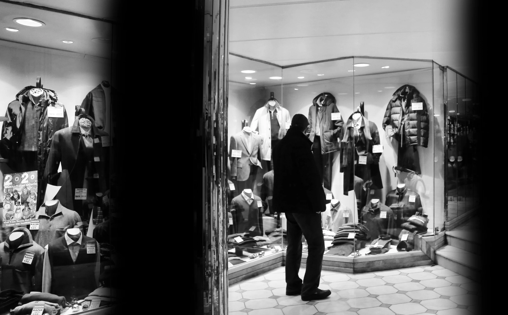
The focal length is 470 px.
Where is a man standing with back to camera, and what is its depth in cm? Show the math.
Pixel: (300, 208)
Opposite edges: (293, 117), (307, 300)
Size in the image = √((307 − 293)² + (300 − 117)²) = 184 px
Physical size ≈ 172.3 cm
Depth = focal length × physical size ÷ size in the image = 470 × 172.3 ÷ 184 = 440.1 cm
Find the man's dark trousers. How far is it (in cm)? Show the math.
Pixel: (295, 252)
Opposite edges: (302, 295), (305, 213)
Size in the image = √((305 − 302)² + (295 − 213)²) = 82 px
Physical size ≈ 80.0 cm
Depth = focal length × physical size ÷ size in the image = 470 × 80.0 ÷ 82 = 458.5 cm
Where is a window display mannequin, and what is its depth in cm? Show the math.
Pixel: (79, 164)
Opposite edges: (83, 114), (83, 218)
Size in the image = 218 − 114 = 104 px
Physical size ≈ 81.2 cm
Depth = focal length × physical size ÷ size in the image = 470 × 81.2 ÷ 104 = 367.0 cm
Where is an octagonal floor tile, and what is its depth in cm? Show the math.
Pixel: (438, 304)
Opposite edges: (419, 303), (456, 304)
Size in the image = √((456 − 419)² + (304 − 303)²) = 37 px
Physical size ≈ 33.5 cm
Depth = focal length × physical size ÷ size in the image = 470 × 33.5 ÷ 37 = 425.5 cm
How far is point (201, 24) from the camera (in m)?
1.872
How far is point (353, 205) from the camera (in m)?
5.833
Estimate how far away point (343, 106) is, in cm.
578.7
